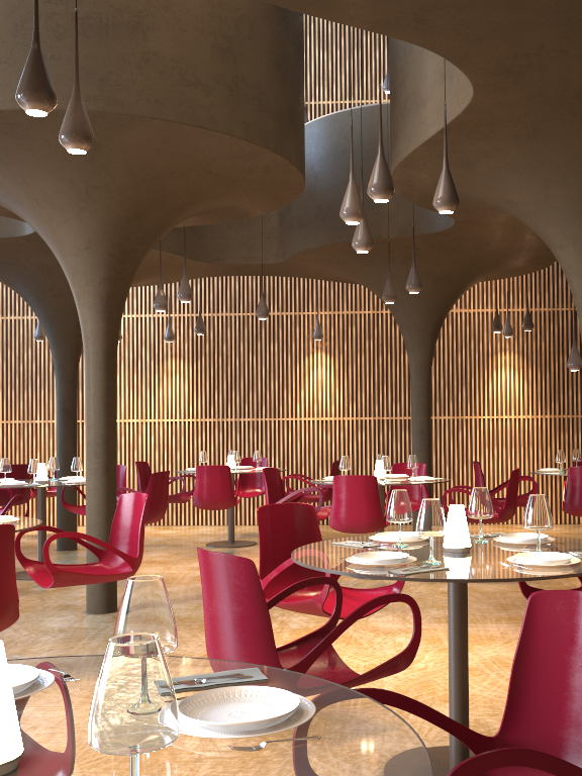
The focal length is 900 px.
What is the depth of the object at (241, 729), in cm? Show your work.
Endpoints: (178, 718), (314, 704)
Actual size ≈ 29.5 cm
Apparent size = sqrt((314 - 178)^2 + (718 - 704)^2) = 137 px
Distance from the camera = focal length * actual size / apparent size = 900 * 29.5 / 137 = 193.8 cm
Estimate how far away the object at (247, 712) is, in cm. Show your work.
Endpoints: (178, 713), (299, 703)
Actual size ≈ 26.4 cm
Apparent size = sqrt((299 - 178)^2 + (713 - 703)^2) = 121 px
Distance from the camera = focal length * actual size / apparent size = 900 * 26.4 / 121 = 196.4 cm
